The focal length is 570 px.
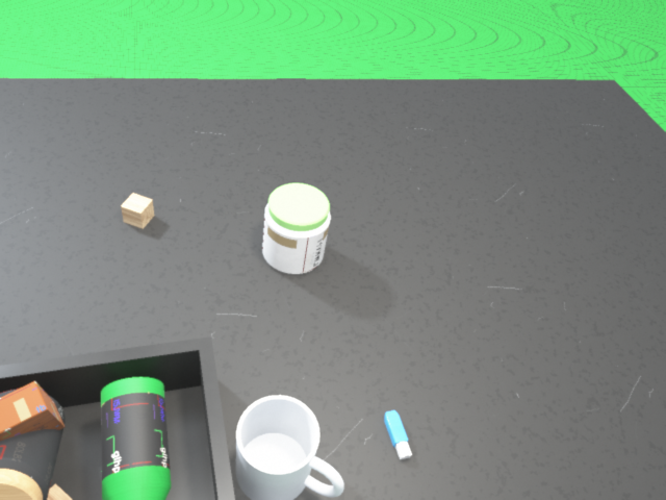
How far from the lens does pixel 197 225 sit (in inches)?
31.47

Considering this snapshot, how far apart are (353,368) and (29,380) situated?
0.34m

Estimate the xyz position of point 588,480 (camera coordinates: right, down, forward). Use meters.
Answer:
(0.277, 0.250, 0.622)

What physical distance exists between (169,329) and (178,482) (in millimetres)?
184

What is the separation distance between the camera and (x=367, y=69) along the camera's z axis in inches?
99.96

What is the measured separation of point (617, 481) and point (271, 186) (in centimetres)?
59.0

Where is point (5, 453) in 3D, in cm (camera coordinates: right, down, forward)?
(-26.1, 16.2, 45.8)

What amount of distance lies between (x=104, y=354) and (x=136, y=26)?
2.32m

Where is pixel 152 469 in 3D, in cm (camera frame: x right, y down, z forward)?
(-15.8, 19.2, 50.3)

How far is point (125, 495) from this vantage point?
48.8cm

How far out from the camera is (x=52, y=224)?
764 millimetres

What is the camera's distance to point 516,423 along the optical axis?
2.158ft

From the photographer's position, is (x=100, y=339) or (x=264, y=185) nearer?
(x=100, y=339)

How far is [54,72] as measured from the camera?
2.19 m

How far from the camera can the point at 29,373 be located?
0.54m

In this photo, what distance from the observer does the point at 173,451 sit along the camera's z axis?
1.898ft

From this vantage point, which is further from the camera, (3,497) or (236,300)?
(236,300)

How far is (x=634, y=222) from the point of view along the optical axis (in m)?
0.94

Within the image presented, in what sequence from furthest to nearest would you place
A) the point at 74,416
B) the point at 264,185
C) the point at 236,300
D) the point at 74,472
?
the point at 264,185
the point at 236,300
the point at 74,416
the point at 74,472

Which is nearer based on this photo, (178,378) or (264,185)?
(178,378)

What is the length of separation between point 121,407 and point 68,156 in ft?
1.58

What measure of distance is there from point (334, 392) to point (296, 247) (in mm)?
184

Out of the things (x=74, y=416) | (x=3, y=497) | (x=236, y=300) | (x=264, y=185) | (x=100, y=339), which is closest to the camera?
(x=3, y=497)
